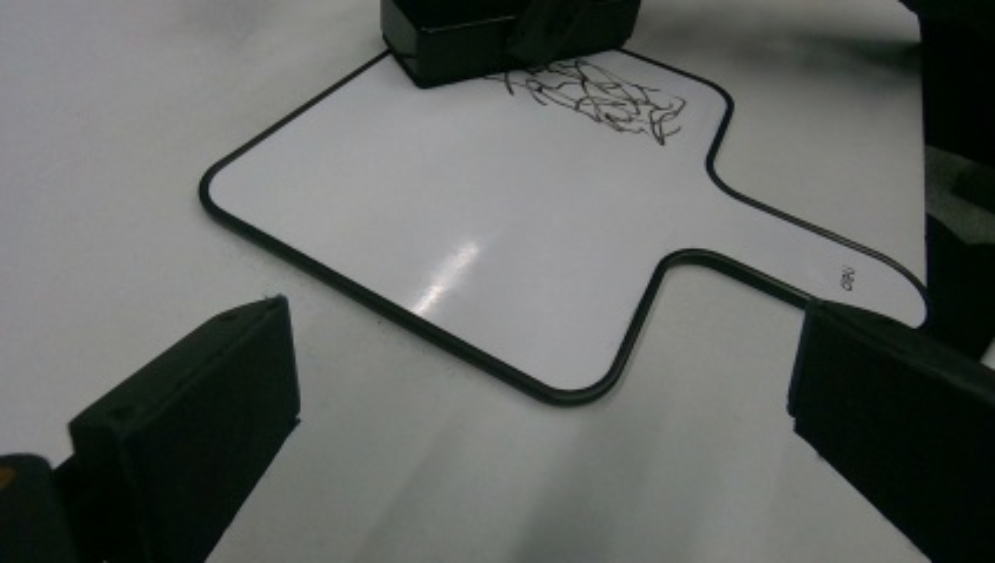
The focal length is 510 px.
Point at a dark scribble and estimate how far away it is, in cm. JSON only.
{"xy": [576, 85], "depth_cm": 24.8}
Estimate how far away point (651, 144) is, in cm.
22.6
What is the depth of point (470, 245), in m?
0.180
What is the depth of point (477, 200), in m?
0.193
